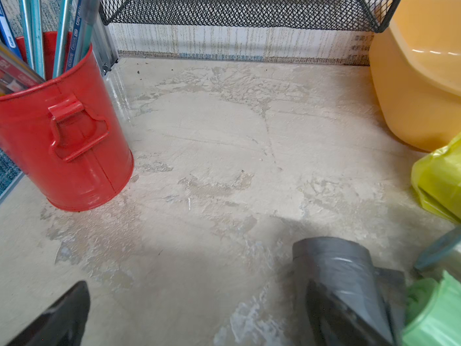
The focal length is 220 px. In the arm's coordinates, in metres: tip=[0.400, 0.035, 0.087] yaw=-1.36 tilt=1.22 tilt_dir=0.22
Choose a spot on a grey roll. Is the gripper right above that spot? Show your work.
Grey roll: at (334, 262)
Spot straight below the gripper: (202, 320)
Offset right in the image: about 0.077 m
Offset up in the image: about 0.018 m
Image right, in the arm's axes = (cos(yaw), sin(yaw)) = (cos(-1.36), sin(-1.36)) = (0.209, -0.978)
Image up, in the arm's axes = (-sin(yaw), cos(yaw)) = (0.978, 0.209)
Move = offset right * image right + offset up * image up = 0.077 * (0.209, -0.978) + 0.018 * (0.978, 0.209) = (0.034, -0.072) m
Target = tip + move = (0.400, 0.035) + (0.034, -0.072) = (0.434, -0.037) m
Distance to move = sqrt(0.034^2 + (-0.072)^2) = 0.080 m
Lined up (within 0.02 m)? 0.080 >= 0.02, so no
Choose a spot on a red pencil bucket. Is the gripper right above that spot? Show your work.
Red pencil bucket: at (47, 135)
Spot straight below the gripper: (202, 320)
Offset right in the image: about -0.094 m
Offset up in the image: about 0.078 m
Image right, in the arm's axes = (cos(yaw), sin(yaw)) = (cos(-1.36), sin(-1.36)) = (0.209, -0.978)
Image up, in the arm's axes = (-sin(yaw), cos(yaw)) = (0.978, 0.209)
Move = offset right * image right + offset up * image up = -0.094 * (0.209, -0.978) + 0.078 * (0.978, 0.209) = (0.057, 0.108) m
Target = tip + move = (0.400, 0.035) + (0.057, 0.108) = (0.457, 0.143) m
Distance to move = sqrt(0.057^2 + 0.108^2) = 0.122 m
Lined up (within 0.02 m)? 0.122 >= 0.02, so no
